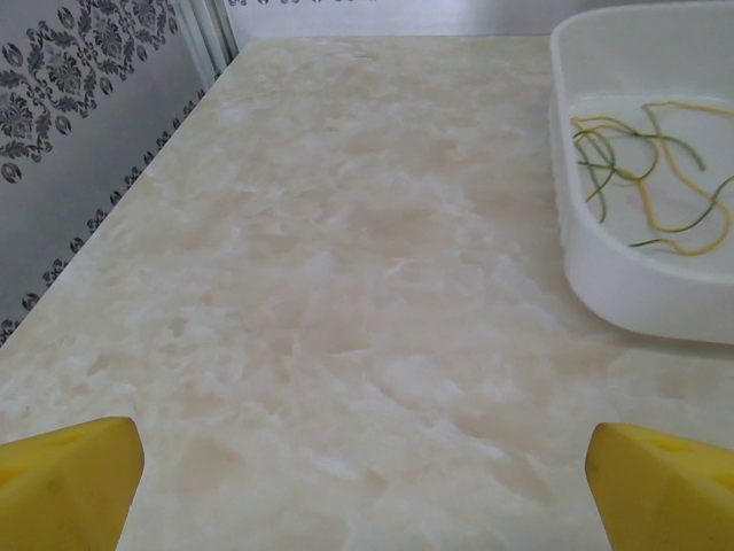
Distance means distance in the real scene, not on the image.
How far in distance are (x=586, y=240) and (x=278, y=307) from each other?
16.7 centimetres

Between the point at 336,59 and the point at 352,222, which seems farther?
the point at 336,59

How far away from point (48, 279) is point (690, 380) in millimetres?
432

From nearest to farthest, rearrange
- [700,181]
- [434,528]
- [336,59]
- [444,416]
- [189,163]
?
[434,528] → [444,416] → [700,181] → [189,163] → [336,59]

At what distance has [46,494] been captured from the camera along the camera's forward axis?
0.07 m

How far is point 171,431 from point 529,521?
0.564 feet

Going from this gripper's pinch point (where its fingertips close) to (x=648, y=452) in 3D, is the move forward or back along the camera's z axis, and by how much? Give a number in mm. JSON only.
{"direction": "back", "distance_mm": 18}

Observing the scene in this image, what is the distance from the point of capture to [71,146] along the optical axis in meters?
0.36

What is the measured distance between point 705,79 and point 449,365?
29.7 cm

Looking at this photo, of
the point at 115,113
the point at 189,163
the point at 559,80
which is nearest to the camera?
the point at 559,80

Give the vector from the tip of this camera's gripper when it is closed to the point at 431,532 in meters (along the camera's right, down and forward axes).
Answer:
(0.029, 0.070, 0.092)

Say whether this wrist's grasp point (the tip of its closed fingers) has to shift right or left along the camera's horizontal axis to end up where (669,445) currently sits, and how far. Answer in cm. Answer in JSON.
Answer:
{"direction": "right", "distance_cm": 5.4}

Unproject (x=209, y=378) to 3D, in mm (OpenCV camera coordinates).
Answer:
(-81, 53, 243)

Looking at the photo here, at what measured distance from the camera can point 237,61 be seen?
0.47 metres

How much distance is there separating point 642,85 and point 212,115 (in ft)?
1.17

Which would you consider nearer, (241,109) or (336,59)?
(241,109)

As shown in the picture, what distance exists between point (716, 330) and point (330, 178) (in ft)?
0.81

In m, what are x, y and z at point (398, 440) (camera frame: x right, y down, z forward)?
(0.018, 0.075, 0.210)

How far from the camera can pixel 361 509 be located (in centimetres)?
19.4

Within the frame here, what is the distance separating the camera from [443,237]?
28.6 centimetres

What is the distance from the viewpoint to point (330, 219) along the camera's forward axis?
1.010ft

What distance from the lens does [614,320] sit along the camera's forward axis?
0.720 ft

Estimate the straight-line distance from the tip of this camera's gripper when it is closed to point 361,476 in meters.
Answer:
0.12

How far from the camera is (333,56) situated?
45.5cm

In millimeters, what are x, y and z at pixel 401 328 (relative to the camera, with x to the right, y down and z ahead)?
(23, 27, 248)

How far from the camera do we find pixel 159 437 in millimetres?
225
